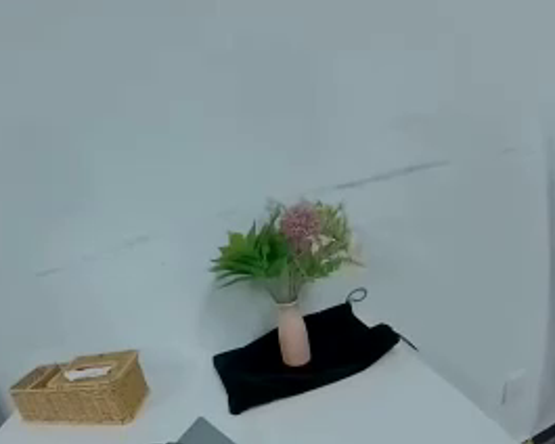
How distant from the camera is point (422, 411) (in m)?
0.405

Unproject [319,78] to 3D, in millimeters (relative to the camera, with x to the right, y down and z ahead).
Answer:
(99, -306, 701)

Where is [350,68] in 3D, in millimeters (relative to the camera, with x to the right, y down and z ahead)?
(171, -336, 715)

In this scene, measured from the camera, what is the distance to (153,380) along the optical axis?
592 mm

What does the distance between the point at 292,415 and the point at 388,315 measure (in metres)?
0.399

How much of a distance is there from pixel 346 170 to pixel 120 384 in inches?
24.73

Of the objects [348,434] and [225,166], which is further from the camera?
[225,166]

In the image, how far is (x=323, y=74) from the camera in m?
0.703

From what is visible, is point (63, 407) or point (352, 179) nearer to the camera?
point (63, 407)

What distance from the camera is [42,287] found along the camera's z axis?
576mm

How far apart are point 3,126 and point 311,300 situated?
0.812 metres

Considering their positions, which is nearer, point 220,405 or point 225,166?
point 220,405

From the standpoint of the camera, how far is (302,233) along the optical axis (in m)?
0.532

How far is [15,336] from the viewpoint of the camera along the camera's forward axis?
55.7cm

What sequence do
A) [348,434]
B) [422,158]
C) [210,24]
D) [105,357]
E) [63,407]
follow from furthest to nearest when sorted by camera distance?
[422,158] → [210,24] → [105,357] → [63,407] → [348,434]

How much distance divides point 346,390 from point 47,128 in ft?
2.580

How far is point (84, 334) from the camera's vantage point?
601 millimetres

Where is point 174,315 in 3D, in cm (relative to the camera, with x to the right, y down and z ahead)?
(-21.9, 20.3, 64.9)

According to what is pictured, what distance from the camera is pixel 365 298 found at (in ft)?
2.433

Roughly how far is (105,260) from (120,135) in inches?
10.85

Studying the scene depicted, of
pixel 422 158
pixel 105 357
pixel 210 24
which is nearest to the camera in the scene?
pixel 105 357

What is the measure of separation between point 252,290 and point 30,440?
0.569 metres

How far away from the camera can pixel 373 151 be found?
732 mm
